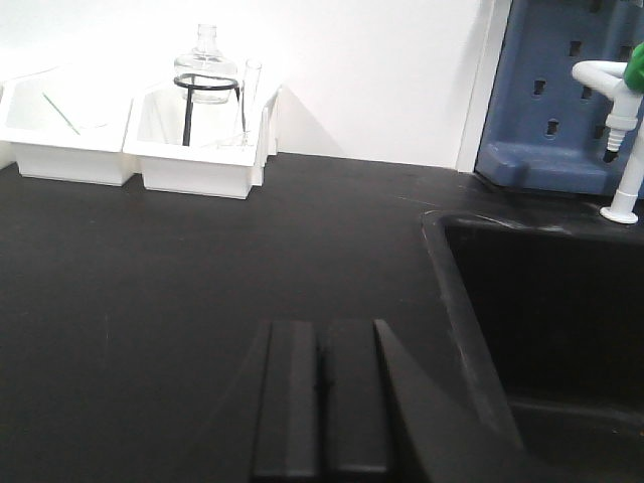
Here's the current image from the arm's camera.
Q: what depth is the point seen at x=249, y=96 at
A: Roughly 68.3 centimetres from the viewpoint.
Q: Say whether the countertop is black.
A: Yes, the countertop is black.
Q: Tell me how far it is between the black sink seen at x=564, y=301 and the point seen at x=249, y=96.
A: About 50.0 centimetres apart.
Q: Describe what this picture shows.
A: A dark lab-style bench with a sunken basin on the right, white bins holding a clear glass vessel at the back left, and a white tap in front of a blue pegboard, with dark gripper fingers at the bottom.
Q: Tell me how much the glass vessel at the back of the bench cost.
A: Can't tell from the photo.
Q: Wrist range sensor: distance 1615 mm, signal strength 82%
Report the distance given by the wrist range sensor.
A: The wrist range sensor reads a distance of 1615 mm.
